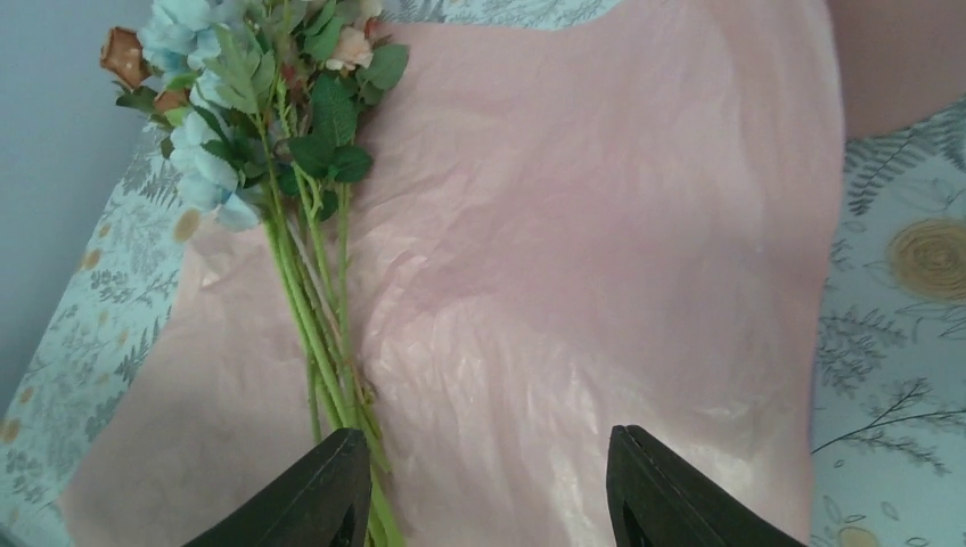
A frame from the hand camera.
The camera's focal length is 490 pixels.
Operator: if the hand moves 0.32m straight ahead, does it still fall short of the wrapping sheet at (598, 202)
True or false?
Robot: False
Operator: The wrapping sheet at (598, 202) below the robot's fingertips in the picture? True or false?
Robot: False
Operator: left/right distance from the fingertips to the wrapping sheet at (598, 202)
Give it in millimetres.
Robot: 63mm to the right
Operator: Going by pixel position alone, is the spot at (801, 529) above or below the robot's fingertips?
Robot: Below
